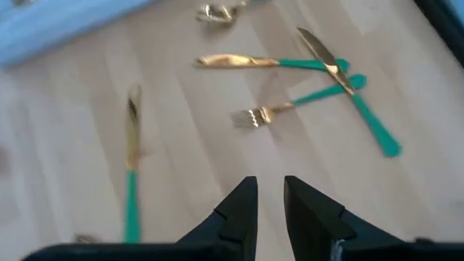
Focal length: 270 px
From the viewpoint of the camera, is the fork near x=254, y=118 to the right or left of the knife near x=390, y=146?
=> left
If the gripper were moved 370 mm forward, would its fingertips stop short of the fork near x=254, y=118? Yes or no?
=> no
